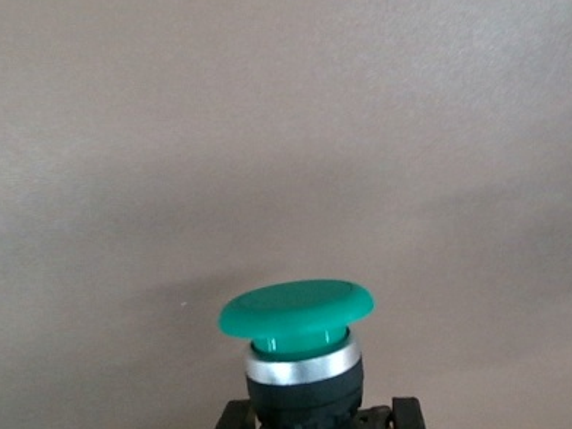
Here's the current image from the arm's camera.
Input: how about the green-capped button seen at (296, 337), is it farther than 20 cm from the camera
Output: no
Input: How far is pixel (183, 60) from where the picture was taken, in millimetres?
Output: 239 mm, roughly.
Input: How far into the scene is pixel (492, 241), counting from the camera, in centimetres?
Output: 24.3 cm.
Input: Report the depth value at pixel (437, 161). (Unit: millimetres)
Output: 239 mm or so.
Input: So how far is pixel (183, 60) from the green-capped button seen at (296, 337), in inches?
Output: Somewhere around 5.9 in.
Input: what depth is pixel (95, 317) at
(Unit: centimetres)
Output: I'd estimate 25.9 cm.
